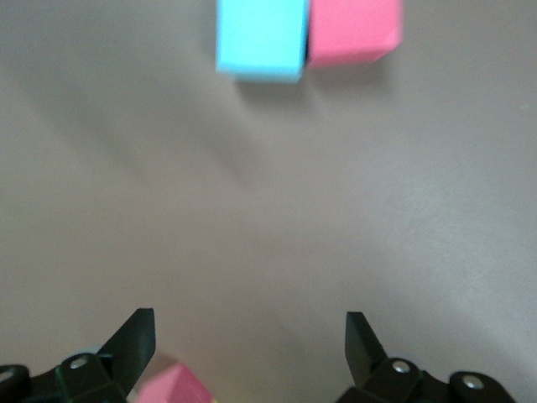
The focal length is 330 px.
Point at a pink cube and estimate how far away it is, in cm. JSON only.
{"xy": [351, 31], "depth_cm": 22.1}
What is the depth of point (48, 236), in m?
0.347
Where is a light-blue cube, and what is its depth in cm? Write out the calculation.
Location: (262, 34)
Edge pixels: (216, 41), (305, 41)
Span in the image = 305 − 216 = 89 px
Actual span ≈ 6.3 cm
Depth = focal length × actual span ÷ span in the image = 330 × 6.3 ÷ 89 = 23.4 cm
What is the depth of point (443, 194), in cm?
30.5
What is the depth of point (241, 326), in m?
0.358
